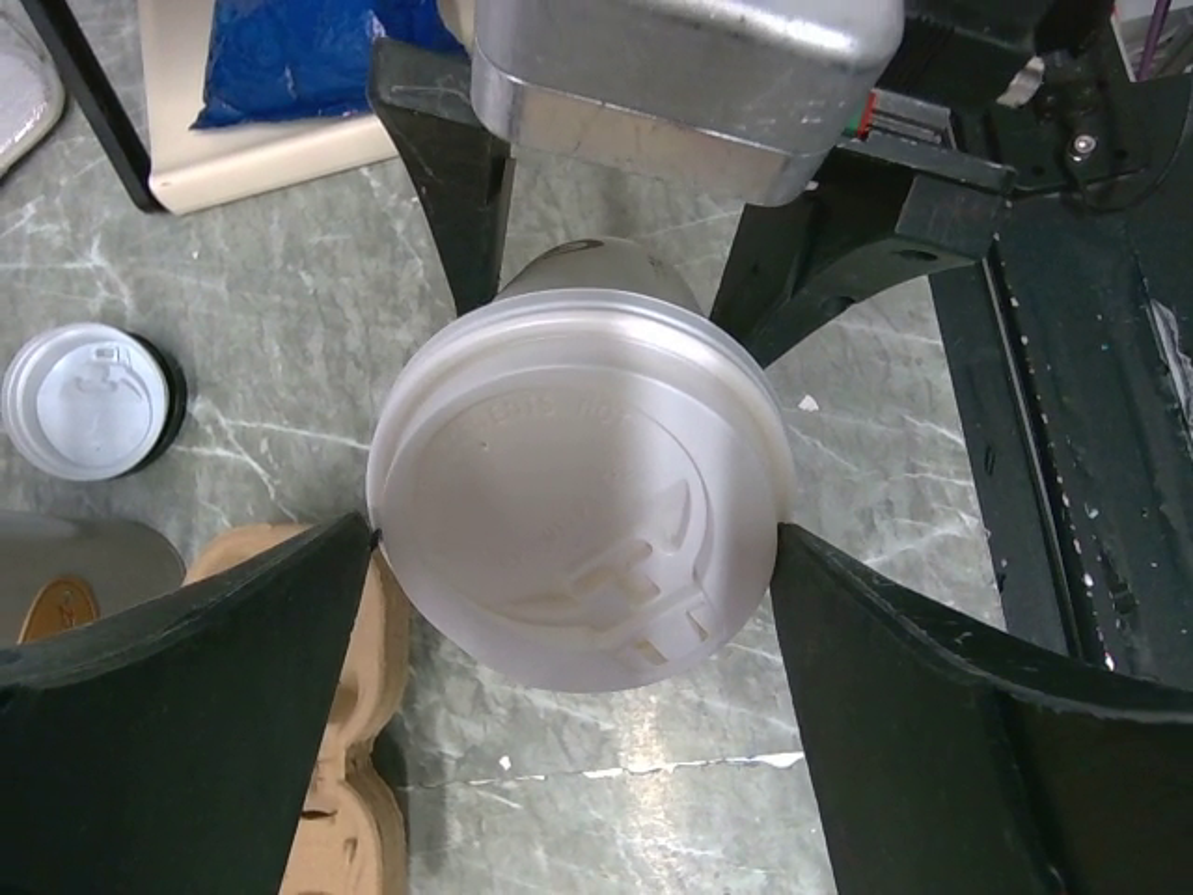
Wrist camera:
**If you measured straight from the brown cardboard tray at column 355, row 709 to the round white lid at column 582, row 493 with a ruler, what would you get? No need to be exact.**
roughly 245 millimeters

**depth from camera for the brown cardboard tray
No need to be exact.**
roughly 332 millimeters

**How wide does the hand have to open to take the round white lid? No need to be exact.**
roughly 85 millimeters

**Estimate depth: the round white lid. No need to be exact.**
roughly 141 millimeters

